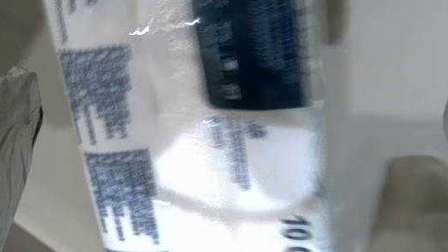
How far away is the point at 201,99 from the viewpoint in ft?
0.651

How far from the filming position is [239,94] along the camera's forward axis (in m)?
0.196

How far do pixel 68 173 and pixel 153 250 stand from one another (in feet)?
0.229

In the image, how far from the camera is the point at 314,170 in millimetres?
205

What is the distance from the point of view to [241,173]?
0.208 m

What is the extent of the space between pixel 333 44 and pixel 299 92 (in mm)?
40

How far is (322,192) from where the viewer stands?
0.209m

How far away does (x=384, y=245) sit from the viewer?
0.258m

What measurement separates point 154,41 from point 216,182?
5.8cm

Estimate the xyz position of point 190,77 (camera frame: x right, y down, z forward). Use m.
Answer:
(-0.012, -0.017, 0.196)

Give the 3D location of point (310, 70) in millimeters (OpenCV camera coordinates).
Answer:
(29, -18, 189)

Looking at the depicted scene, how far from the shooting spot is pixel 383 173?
243 millimetres

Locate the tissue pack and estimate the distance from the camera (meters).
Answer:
(193, 150), 0.207 meters

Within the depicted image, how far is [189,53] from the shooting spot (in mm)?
192

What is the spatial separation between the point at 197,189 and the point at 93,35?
0.229 ft
